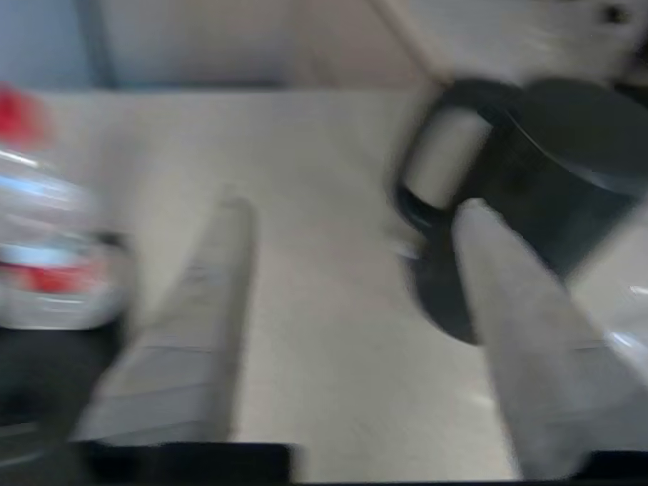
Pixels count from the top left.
Could you check which is nearer to the camera, the spot at (194, 237) or the spot at (641, 277)? Use a full sentence.
Looking at the spot at (194, 237) and the spot at (641, 277), what sits nearer the lens is the spot at (194, 237).
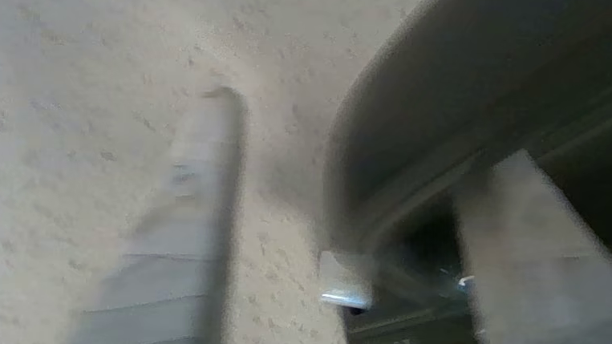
Could you check which is nearer to the camera, the spot at (135, 146) or the spot at (204, 6)? Use a full sentence.
Looking at the spot at (135, 146) and the spot at (204, 6), what sits nearer the lens is the spot at (135, 146).
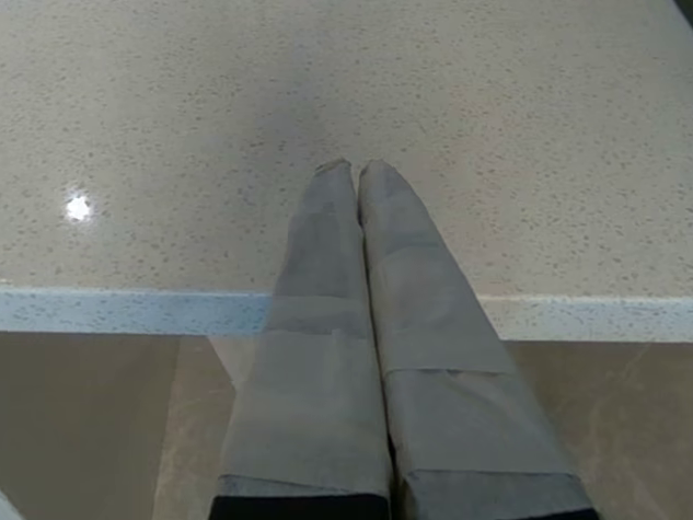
Could you check which is nearer to the camera, the spot at (33, 503) or the spot at (82, 301)? Use a full sentence.
Looking at the spot at (33, 503) and the spot at (82, 301), what sits nearer the lens is the spot at (82, 301).
